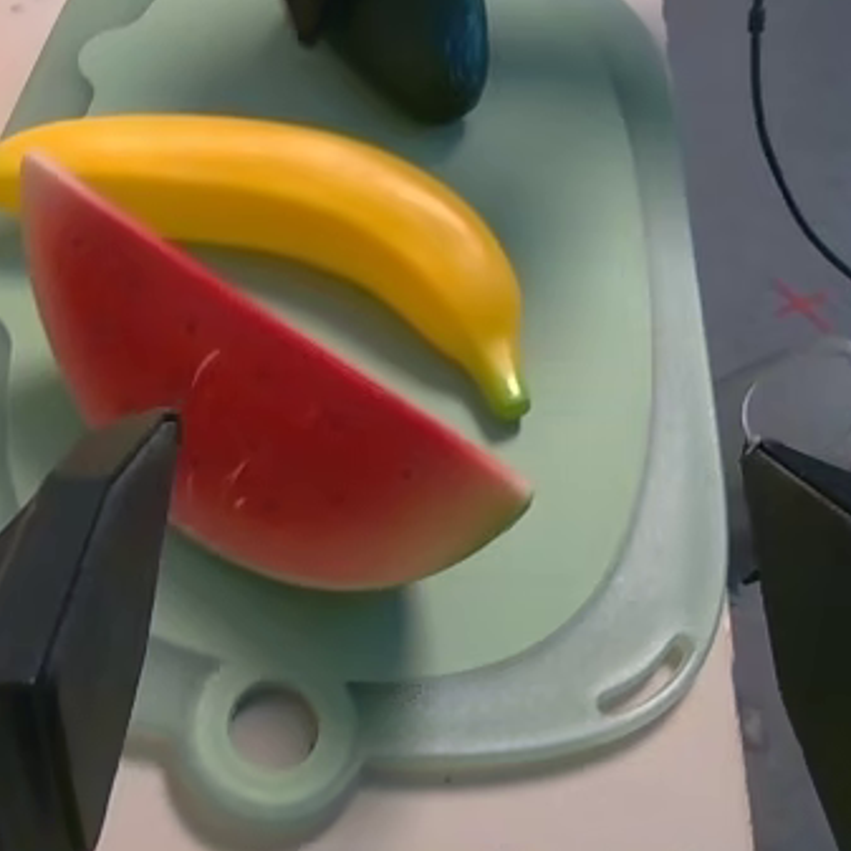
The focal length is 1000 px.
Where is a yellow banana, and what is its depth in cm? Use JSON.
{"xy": [309, 195], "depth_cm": 24.9}
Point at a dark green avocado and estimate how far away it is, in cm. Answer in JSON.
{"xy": [410, 11], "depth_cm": 30.0}
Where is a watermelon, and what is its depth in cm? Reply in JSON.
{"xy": [319, 481], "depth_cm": 18.1}
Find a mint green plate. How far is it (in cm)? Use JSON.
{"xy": [521, 657], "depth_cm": 21.3}
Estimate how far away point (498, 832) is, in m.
0.195
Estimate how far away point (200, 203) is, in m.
0.249
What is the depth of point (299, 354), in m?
0.176
